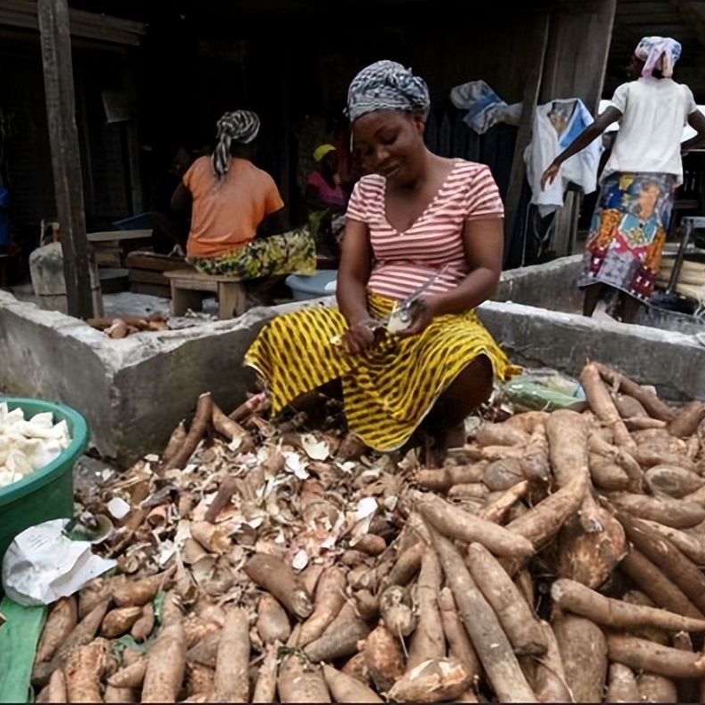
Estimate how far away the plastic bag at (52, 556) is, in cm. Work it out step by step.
Opposite edges: (5, 596), (89, 541)
Real span ≈ 30.9 cm
Span in pixels = √((89 - 5)² + (596 - 541)²) = 100 px
Focal length ≈ 650 px
Distance = focal length × real span / span in pixels = 650 × 30.9 / 100 = 200.8 cm
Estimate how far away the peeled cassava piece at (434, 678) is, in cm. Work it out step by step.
Opposite edges: (388, 691), (471, 681)
Real span ≈ 18.4 cm
Span in pixels = √((471 - 388)² + (691 - 681)²) = 84 px
Distance = focal length × real span / span in pixels = 650 × 18.4 / 84 = 142.4 cm
